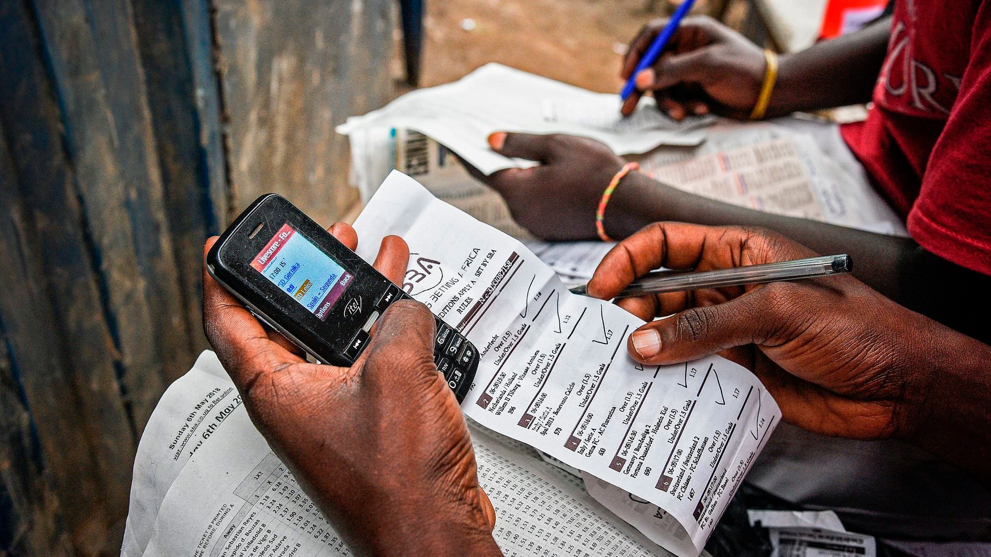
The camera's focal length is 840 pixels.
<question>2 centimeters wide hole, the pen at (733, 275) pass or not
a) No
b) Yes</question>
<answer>b) Yes</answer>
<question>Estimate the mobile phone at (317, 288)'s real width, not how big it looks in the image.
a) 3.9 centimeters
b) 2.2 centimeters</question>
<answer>a) 3.9 centimeters</answer>
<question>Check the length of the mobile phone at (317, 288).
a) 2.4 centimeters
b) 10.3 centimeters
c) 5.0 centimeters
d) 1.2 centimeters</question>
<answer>b) 10.3 centimeters</answer>
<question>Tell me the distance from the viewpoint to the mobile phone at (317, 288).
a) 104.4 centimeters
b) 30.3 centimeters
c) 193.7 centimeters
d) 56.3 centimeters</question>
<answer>b) 30.3 centimeters</answer>
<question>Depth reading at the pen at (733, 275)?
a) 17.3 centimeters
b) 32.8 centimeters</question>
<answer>b) 32.8 centimeters</answer>
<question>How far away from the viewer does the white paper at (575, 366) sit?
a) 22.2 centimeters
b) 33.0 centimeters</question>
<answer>b) 33.0 centimeters</answer>
